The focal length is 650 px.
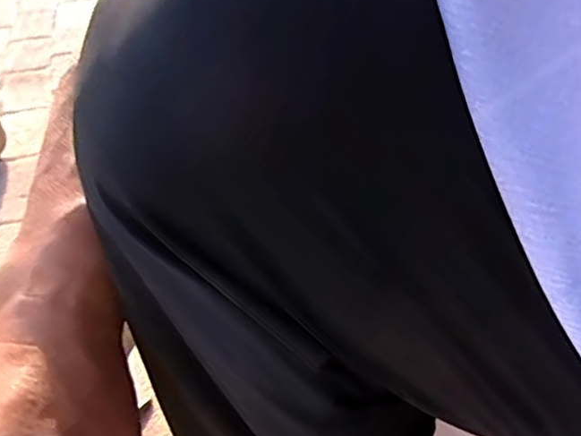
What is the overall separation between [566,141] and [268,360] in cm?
12.7

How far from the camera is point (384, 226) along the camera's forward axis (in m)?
0.221

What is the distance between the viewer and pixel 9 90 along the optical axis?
137.1 centimetres

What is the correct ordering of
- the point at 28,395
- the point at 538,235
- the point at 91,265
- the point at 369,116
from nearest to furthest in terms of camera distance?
the point at 538,235 → the point at 369,116 → the point at 28,395 → the point at 91,265

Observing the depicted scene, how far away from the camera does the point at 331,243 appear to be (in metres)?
0.219

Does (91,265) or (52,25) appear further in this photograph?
(52,25)

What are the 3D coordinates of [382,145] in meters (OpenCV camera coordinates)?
(0.031, -0.024, 0.217)

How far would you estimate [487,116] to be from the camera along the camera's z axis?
0.195 meters

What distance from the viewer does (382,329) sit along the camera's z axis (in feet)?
0.746

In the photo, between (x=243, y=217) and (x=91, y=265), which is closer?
(x=243, y=217)

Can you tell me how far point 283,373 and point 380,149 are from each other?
0.298 ft

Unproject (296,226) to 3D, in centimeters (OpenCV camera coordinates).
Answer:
(0.2, 0.3, 21.5)

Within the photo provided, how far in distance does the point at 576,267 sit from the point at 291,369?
0.106 metres

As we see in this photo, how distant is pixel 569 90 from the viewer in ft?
0.642

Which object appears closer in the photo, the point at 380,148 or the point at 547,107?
the point at 547,107

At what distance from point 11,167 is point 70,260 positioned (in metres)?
0.936

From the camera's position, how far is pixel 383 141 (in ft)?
0.713

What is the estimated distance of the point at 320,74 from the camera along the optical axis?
8.28 inches

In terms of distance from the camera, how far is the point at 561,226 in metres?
0.198

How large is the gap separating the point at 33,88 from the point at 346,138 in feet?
4.261

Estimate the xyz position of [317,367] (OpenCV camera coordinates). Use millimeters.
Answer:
(10, 55, 235)

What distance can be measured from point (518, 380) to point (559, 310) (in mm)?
62

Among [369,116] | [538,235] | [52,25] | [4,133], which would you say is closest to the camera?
[538,235]
